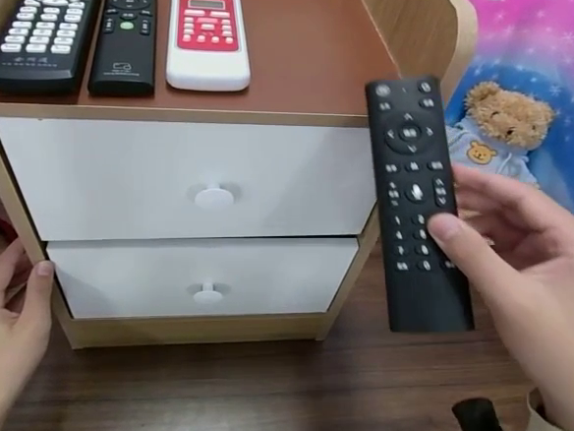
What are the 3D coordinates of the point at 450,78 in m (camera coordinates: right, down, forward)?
(0.101, -0.094, 0.301)

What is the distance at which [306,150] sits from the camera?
0.359m

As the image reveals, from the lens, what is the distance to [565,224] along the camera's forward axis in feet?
0.832

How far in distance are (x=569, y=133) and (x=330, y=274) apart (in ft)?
1.621

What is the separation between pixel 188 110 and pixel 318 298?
0.308 metres

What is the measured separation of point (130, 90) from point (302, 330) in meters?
0.411

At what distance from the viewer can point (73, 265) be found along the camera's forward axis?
440 millimetres

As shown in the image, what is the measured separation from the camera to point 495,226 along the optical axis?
0.991 feet

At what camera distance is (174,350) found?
0.604 meters

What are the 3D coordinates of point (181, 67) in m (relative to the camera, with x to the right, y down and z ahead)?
(-0.069, -0.107, 0.307)

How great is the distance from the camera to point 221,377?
23.52 inches

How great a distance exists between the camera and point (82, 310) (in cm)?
50.4

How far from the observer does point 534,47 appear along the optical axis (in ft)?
2.444

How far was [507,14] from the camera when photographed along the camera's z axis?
69.1 cm

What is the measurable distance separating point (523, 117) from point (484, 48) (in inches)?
5.19

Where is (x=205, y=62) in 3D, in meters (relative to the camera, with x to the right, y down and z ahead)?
(-0.054, -0.112, 0.313)

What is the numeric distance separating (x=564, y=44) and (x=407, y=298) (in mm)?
649
